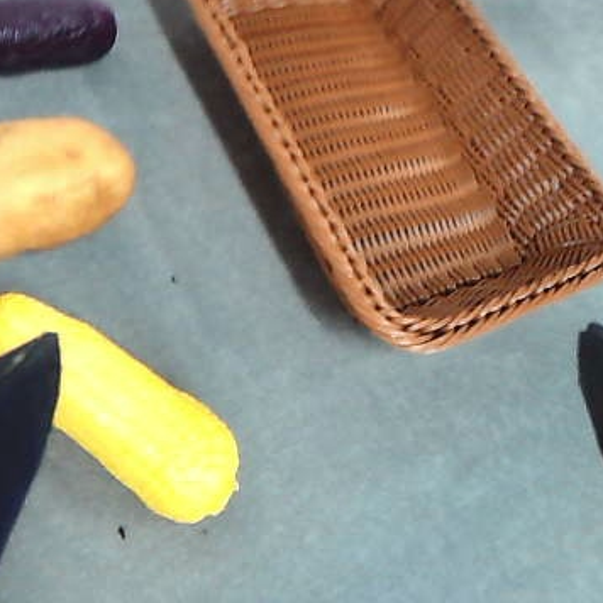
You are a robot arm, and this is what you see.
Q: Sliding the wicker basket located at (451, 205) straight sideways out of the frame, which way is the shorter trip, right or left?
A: right
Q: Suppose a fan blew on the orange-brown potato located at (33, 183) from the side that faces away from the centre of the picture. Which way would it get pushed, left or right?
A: right
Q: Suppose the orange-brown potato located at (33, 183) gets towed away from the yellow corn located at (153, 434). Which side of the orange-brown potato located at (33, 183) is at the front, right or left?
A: left
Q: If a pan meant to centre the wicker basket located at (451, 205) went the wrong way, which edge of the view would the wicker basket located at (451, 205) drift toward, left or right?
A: right
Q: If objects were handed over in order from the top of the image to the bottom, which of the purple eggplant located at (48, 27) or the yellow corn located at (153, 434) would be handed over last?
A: the yellow corn
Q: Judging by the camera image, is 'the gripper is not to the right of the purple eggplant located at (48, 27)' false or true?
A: false
